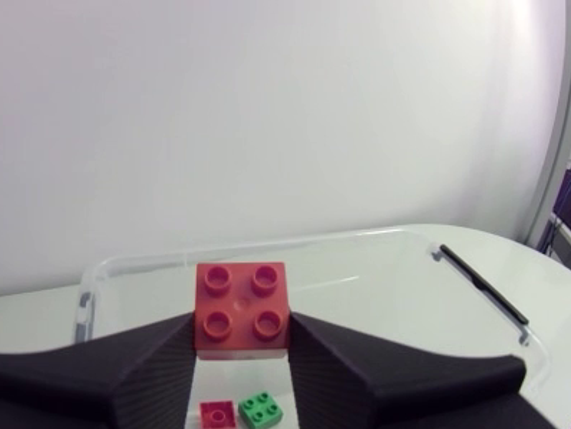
How much jaw opening does the red four-stud brick @ column 243, row 307 require? (in mm)

31 millimeters.

The green brick @ column 261, row 411 and the red four-stud brick @ column 243, row 307: which one is nearer to the camera?

The red four-stud brick.

Estimate the camera's range to the small red brick @ column 220, row 416. (in mm)

267 millimeters.

